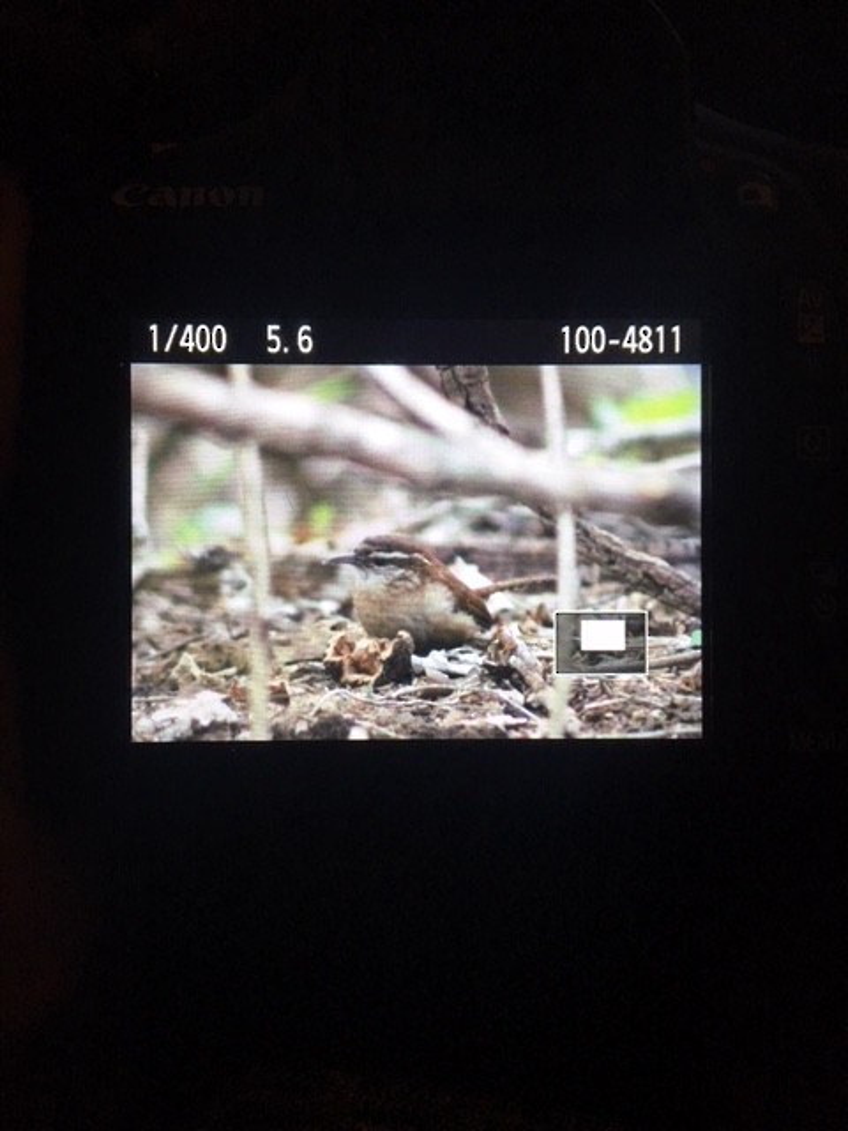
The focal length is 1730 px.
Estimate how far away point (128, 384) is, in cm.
18.5
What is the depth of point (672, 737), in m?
0.188
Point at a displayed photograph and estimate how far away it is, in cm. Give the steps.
Location: (414, 550)
Edges: (133, 555), (700, 550)
Size in the image = sqrt((700 - 133)**2 + (555 - 550)**2) = 567 px
Real size ~ 6.1 cm
Distance from the camera = focal length * real size / size in the image = 1730 * 6.1 / 567 = 18.6 cm
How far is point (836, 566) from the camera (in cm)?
19.3
